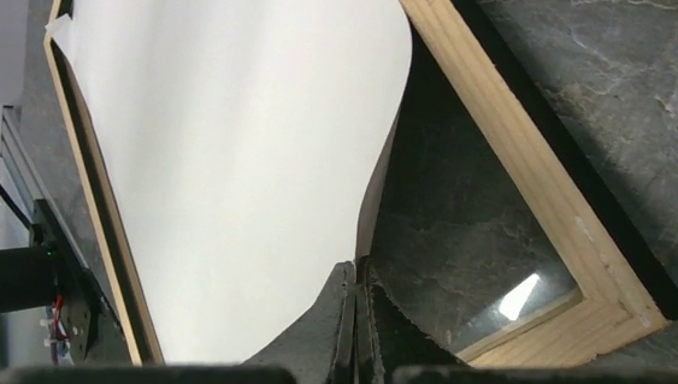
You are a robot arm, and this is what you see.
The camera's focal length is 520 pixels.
| pixel (35, 214) distance to camera (mm) | 608 |
| pixel (276, 3) distance to camera (mm) | 252 |
| pixel (219, 263) distance to camera (mm) | 300 |
| pixel (167, 332) distance to camera (mm) | 347 |
| pixel (128, 68) distance to camera (mm) | 385 |
| pixel (443, 34) distance to camera (mm) | 166 |
| Distance (pixel (276, 3), pixel (443, 34)) (mm) | 114 |
| pixel (365, 359) camera depth (mm) | 80 |
